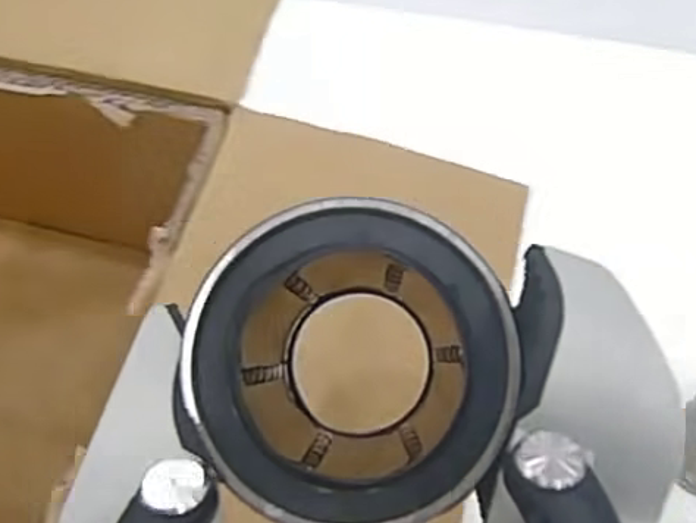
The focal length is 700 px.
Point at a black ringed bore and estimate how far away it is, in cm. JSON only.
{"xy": [354, 470], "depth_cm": 10.0}
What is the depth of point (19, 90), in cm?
29.5
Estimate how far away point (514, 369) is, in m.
0.09
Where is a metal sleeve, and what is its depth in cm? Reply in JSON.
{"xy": [237, 360], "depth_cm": 10.2}
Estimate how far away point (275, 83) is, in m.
0.49
